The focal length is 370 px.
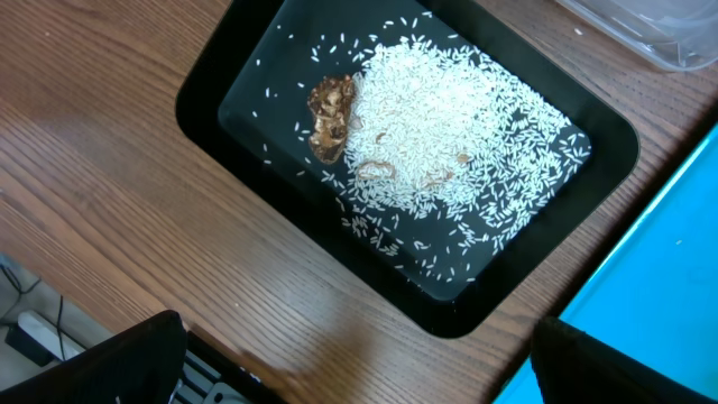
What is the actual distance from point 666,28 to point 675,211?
4.75 inches

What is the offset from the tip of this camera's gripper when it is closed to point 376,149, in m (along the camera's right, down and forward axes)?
(0.013, -0.074, 0.182)

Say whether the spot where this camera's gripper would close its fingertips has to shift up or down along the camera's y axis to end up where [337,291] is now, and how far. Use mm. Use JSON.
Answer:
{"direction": "down", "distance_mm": 41}

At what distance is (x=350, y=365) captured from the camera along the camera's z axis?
1.057 feet

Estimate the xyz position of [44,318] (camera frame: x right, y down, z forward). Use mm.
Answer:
(-1336, 485, 1524)

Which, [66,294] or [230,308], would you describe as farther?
[66,294]

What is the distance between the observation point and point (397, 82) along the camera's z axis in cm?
26.6

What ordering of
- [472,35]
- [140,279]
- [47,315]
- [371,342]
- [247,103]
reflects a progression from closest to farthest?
[472,35] → [247,103] → [371,342] → [140,279] → [47,315]

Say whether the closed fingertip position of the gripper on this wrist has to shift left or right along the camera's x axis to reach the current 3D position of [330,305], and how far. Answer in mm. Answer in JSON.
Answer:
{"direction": "left", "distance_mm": 25}

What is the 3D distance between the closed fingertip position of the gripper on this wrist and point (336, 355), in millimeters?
250

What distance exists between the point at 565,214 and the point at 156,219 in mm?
336

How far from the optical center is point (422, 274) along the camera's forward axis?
29.2cm

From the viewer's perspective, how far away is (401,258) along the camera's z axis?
29.2 cm

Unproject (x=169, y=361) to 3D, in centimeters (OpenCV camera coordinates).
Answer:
(-4.7, 3.9, 8.8)

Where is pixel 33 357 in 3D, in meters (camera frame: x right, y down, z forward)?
(-1.418, 0.667, 1.564)

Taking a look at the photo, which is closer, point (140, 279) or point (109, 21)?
point (109, 21)

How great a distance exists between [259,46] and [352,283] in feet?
0.67

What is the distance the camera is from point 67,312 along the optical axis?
58.17 inches

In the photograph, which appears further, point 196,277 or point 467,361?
point 196,277

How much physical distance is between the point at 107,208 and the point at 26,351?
1840mm

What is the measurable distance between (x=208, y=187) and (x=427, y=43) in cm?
21.4

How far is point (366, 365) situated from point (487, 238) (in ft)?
0.50

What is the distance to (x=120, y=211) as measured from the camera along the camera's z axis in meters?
0.34

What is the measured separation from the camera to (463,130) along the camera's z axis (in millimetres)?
264

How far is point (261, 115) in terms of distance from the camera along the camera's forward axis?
291 millimetres

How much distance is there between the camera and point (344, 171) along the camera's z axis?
0.936 feet

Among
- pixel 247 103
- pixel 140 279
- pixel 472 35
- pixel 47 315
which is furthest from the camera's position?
pixel 47 315
